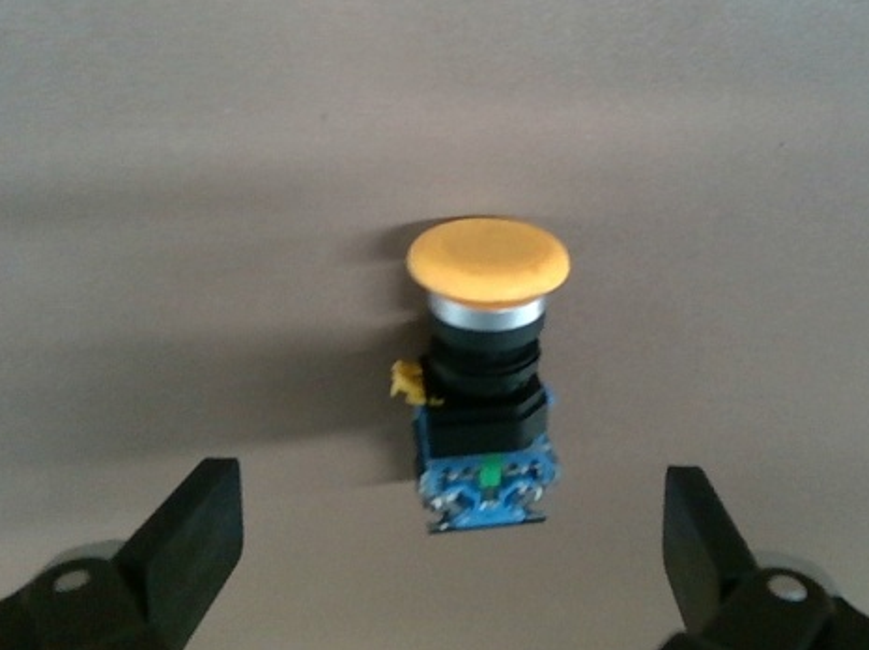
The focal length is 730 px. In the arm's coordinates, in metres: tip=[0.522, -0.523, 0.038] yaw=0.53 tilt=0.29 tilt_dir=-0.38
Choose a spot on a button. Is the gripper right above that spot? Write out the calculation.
Button: pixel (484, 367)
Spot straight below the gripper: (445, 459)
Offset right in the image ~ 0.011 m
Offset up in the image ~ 0.024 m
Image right, in the arm's axes = (cos(yaw), sin(yaw)) = (cos(0.53), sin(0.53)) = (0.863, 0.506)
Image up, in the arm's axes = (-sin(yaw), cos(yaw)) = (-0.506, 0.863)
Move = offset right * image right + offset up * image up = 0.011 * (0.863, 0.506) + 0.024 * (-0.506, 0.863) = (-0.003, 0.026) m
New position = tip + move = (0.522, -0.523) + (-0.003, 0.026) = (0.519, -0.497) m
Distance to move = sqrt((-0.003)**2 + 0.026**2) = 0.026 m
Lined up (within 0.02 m)? 0.026 >= 0.02, so no
